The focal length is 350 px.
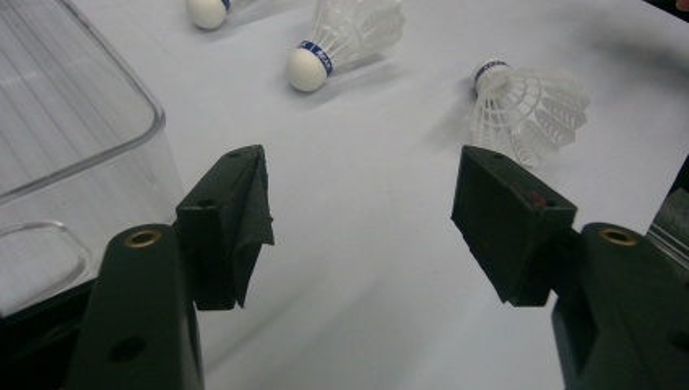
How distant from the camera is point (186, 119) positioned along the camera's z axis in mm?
198

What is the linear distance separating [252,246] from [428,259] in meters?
0.11

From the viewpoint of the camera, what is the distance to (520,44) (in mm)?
306

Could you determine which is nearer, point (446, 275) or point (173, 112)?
point (446, 275)

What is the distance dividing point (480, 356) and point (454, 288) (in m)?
0.03

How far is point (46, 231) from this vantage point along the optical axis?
0.15m

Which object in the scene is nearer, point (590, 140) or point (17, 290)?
point (17, 290)

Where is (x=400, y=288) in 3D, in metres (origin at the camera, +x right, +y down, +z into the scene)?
(0.026, 0.043, 0.163)

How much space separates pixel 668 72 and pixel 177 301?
1.436ft

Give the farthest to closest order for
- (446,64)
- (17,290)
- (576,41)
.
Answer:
(576,41) > (446,64) > (17,290)

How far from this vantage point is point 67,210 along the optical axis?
0.513ft

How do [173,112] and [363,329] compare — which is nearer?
[363,329]

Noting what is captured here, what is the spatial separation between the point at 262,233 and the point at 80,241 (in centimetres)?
10.7

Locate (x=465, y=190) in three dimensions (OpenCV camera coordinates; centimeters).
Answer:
(3.5, -0.1, 10.3)

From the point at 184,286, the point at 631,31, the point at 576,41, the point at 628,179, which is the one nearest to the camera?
the point at 184,286

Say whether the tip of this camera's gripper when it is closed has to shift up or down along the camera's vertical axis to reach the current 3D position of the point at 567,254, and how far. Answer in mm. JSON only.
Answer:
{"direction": "down", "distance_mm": 17}

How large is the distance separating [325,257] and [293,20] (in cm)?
19.7

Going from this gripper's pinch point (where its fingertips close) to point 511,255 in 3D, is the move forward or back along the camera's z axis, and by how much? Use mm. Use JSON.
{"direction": "back", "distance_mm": 24}

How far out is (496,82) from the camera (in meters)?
0.22

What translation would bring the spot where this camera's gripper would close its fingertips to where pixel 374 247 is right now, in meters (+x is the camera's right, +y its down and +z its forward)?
(0.010, 0.030, 0.065)

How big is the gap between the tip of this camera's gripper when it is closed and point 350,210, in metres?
0.08

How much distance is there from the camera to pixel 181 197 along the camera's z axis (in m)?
0.17

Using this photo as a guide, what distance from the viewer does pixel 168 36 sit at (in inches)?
9.31

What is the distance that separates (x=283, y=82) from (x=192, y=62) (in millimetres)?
60

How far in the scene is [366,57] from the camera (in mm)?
258

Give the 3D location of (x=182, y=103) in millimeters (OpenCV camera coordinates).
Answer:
(-94, -54, 205)

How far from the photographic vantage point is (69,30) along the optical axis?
0.22 metres
